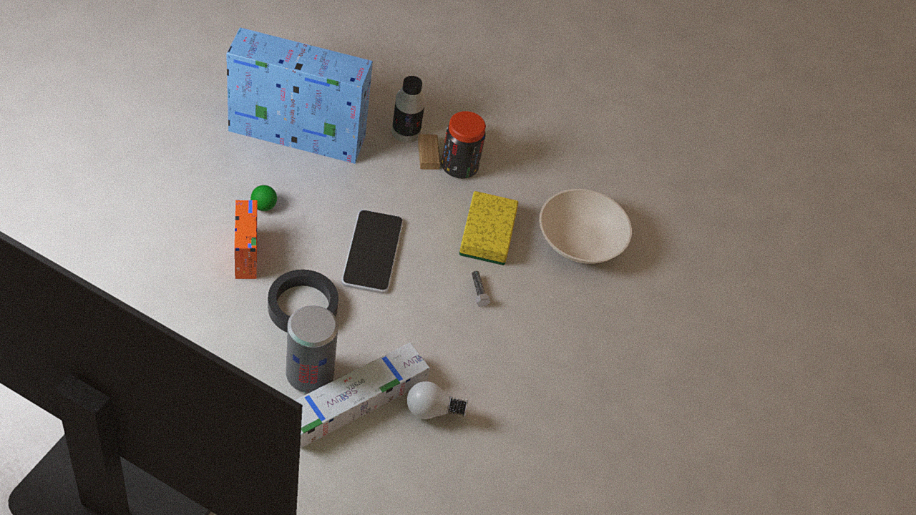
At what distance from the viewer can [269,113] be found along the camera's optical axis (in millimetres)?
1954

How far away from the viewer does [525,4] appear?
228.6cm

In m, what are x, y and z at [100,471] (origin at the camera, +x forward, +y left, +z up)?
(1.467, 0.414, -0.247)

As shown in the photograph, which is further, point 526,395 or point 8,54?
point 8,54

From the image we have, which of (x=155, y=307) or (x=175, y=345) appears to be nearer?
(x=175, y=345)

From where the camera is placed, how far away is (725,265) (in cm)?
196.7

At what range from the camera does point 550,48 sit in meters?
2.222

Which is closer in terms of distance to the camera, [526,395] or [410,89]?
[526,395]

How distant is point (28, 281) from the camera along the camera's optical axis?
50.45 inches

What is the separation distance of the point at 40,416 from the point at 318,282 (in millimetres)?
421

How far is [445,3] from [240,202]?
0.642m

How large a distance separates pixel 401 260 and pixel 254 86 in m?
0.346

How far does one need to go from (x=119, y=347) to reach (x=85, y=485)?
1.077 ft

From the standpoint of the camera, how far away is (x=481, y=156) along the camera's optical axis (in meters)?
1.992

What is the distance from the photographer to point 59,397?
54.22 inches

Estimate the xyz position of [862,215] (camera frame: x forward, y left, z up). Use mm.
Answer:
(2069, -661, 68)

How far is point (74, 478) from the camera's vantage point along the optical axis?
63.05 inches
